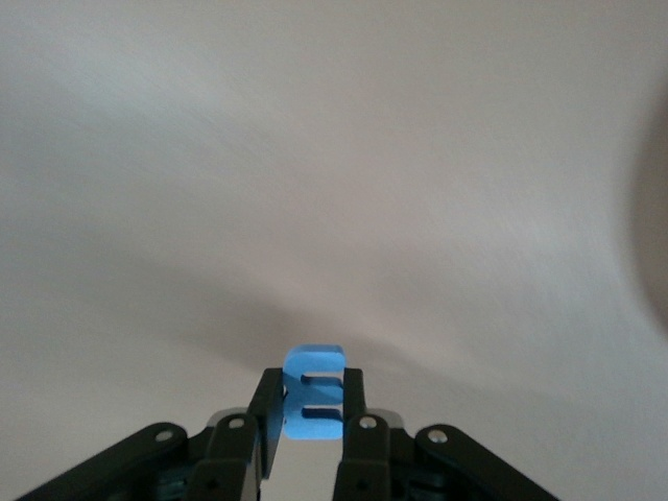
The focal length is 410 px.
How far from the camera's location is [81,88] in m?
0.187

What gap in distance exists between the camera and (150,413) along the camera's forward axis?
0.680ft

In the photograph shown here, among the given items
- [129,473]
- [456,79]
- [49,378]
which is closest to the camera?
[129,473]

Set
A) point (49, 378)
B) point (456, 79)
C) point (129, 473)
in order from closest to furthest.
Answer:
point (129, 473)
point (456, 79)
point (49, 378)

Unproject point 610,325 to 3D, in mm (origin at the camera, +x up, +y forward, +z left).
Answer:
(-34, 195, -133)

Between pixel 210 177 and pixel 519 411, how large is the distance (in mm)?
191

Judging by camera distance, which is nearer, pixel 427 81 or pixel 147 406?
pixel 427 81

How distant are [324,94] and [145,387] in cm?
17.0

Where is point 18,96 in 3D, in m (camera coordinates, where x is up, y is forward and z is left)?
(0.074, 0.188, 0.150)

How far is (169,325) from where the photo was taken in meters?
0.201

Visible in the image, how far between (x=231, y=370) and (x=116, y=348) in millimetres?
59

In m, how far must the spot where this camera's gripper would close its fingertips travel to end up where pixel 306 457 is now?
0.062

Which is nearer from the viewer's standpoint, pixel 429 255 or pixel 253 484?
pixel 253 484

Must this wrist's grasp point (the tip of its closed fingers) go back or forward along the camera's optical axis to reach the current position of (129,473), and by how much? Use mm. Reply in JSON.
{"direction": "back", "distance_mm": 69}

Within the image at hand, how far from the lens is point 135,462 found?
9.8cm

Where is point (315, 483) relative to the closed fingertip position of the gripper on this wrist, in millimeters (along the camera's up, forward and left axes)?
(-58, 46, 1)

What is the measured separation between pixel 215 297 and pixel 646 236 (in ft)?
0.682

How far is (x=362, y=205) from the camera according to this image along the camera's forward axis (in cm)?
19.0

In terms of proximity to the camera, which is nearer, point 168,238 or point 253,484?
point 253,484

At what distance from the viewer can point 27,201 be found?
0.638ft

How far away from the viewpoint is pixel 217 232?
19.4 cm

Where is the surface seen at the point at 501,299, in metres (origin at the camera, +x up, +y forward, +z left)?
(-0.021, 0.195, -0.079)

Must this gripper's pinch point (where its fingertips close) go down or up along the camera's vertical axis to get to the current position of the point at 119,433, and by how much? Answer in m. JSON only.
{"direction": "down", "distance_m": 0.031}

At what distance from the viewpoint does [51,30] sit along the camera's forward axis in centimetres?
18.4

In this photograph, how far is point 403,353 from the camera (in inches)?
7.86

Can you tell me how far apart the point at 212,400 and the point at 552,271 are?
0.590 feet
